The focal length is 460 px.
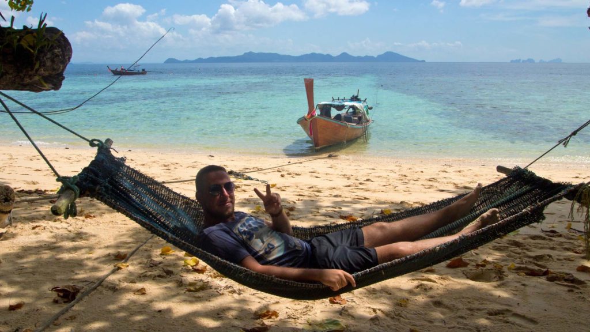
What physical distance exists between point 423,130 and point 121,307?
41.5 ft

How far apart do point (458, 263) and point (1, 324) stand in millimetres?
2558

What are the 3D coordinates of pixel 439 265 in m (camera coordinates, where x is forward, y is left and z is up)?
(2.99, -0.94, -0.65)

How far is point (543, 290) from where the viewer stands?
255 centimetres

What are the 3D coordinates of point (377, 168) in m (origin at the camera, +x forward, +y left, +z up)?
(7.67, -1.37, -0.03)

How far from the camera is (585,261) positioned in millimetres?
2949

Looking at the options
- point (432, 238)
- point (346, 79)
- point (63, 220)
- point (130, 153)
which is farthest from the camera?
point (346, 79)

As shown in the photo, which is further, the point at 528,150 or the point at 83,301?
the point at 528,150

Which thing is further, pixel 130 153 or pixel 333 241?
pixel 130 153

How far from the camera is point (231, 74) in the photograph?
210 feet

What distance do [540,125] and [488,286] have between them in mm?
14265

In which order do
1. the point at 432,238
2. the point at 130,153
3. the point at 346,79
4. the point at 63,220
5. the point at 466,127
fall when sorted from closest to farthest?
the point at 432,238, the point at 63,220, the point at 130,153, the point at 466,127, the point at 346,79

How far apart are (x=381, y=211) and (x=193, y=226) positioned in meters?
2.06

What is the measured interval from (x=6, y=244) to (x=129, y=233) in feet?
2.60

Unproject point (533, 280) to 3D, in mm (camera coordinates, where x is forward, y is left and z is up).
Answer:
(2682, -1393, -667)

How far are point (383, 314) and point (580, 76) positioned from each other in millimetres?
65306

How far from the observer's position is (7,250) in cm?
302

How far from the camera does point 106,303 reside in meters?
2.43

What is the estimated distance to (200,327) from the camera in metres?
2.24

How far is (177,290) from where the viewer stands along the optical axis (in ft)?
8.55

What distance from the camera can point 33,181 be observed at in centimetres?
522

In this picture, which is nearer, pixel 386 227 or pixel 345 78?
pixel 386 227

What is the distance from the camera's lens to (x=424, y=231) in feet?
8.49
